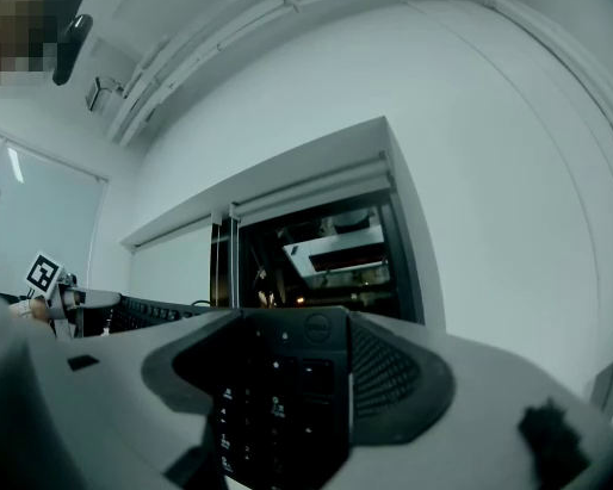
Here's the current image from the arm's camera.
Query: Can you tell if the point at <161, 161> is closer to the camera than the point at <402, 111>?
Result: No
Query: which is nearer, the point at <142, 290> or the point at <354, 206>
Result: The point at <354, 206>
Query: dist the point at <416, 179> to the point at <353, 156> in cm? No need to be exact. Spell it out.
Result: Twenty-nine centimetres
